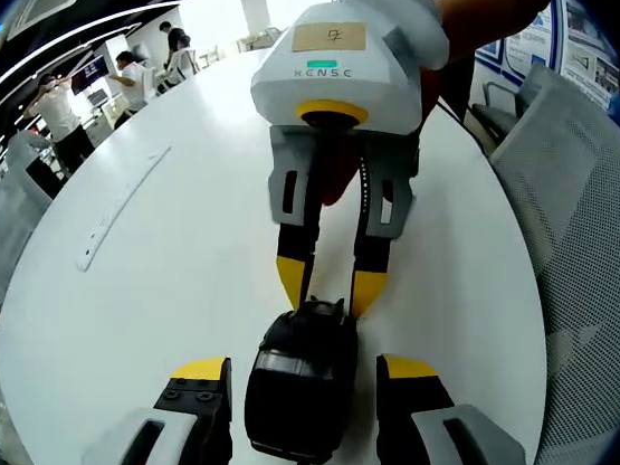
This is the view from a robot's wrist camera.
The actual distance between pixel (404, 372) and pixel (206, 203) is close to 10.6 inches.
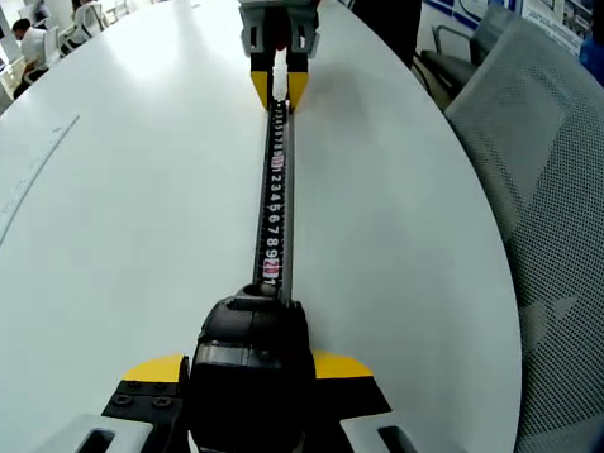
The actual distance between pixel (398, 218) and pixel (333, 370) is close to 5.9 inches.
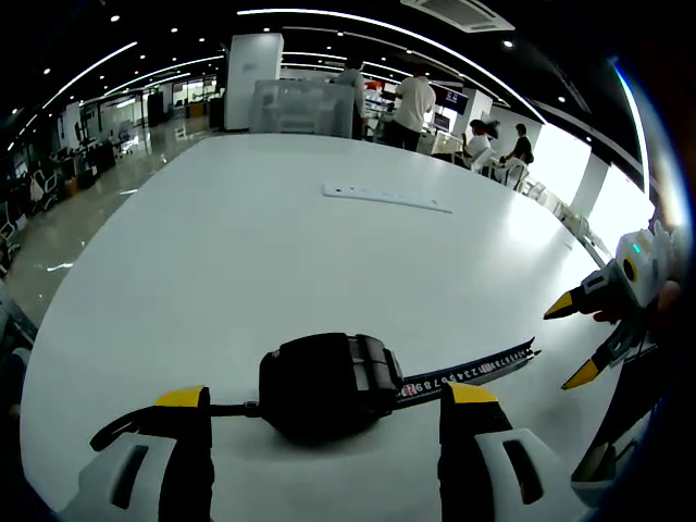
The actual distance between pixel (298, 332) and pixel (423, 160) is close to 28.7 inches.
